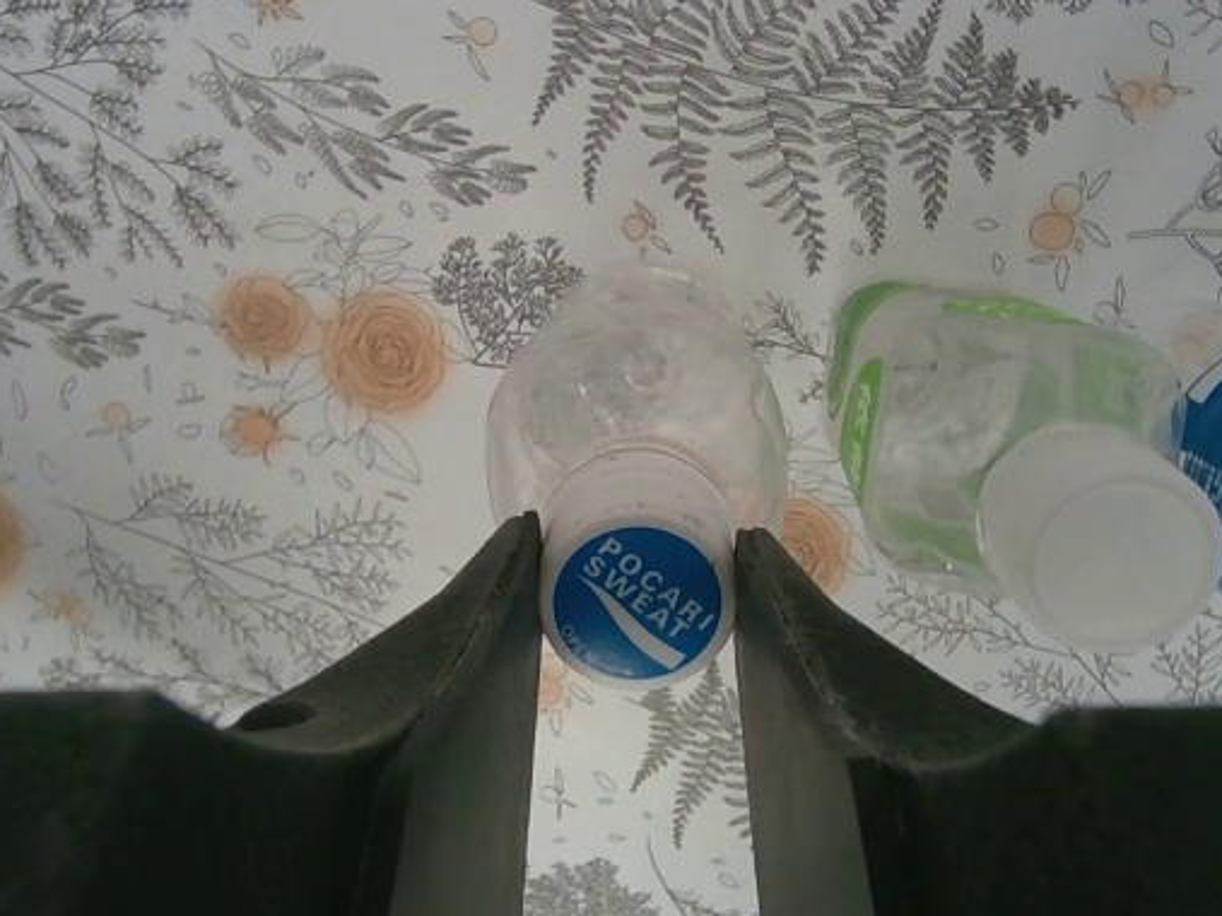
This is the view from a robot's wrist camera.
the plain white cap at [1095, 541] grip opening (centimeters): 3.7
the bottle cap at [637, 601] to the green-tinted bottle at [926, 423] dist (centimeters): 10.1
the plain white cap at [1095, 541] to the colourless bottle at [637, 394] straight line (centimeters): 7.8
